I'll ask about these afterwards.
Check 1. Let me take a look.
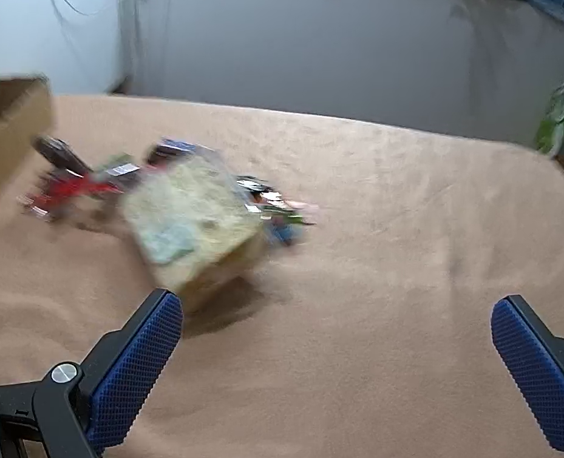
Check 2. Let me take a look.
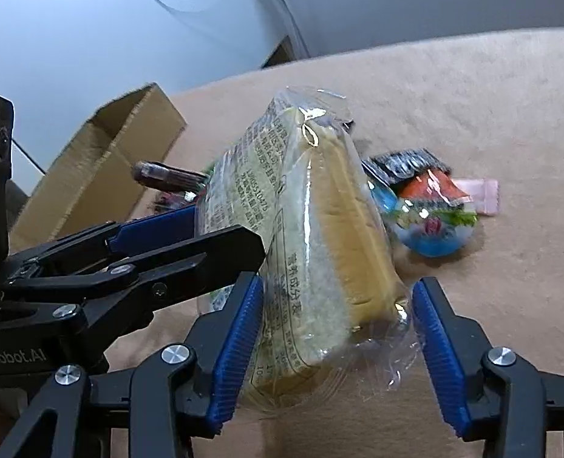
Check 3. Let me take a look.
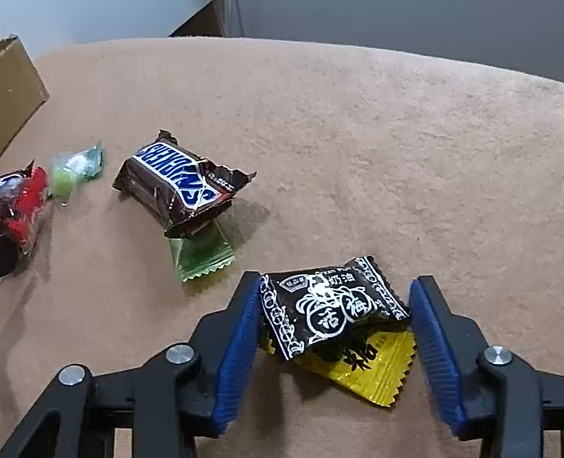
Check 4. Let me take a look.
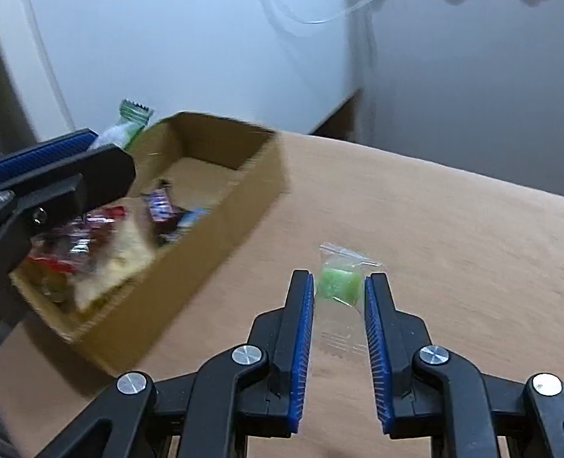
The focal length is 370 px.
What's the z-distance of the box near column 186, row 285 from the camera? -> It's 281 millimetres away.
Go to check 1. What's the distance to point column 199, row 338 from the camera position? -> Looks like 231 millimetres.
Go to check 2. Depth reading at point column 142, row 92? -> The depth is 409 millimetres.
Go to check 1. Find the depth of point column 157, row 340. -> It's roughly 96 millimetres from the lens.
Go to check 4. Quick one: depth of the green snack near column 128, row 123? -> It's 119 millimetres away.
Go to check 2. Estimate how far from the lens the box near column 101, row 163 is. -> It's roughly 325 millimetres from the lens.
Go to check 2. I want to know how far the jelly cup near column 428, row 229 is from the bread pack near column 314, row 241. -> Straight line: 81 millimetres.
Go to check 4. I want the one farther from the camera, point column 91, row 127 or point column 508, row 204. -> I think point column 91, row 127.
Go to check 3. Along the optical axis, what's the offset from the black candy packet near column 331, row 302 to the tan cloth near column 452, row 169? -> The gap is 36 millimetres.
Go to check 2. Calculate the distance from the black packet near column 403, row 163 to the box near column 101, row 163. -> It comes to 273 millimetres.
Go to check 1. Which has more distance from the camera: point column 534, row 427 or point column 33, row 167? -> Point column 33, row 167 sits farther back.
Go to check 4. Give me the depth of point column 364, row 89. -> Maybe 804 millimetres.
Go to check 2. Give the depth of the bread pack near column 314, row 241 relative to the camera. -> It's about 120 millimetres away.
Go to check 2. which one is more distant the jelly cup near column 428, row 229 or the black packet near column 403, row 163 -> The black packet sits farther back.
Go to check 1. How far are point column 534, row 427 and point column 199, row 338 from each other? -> Around 227 millimetres, point to point.
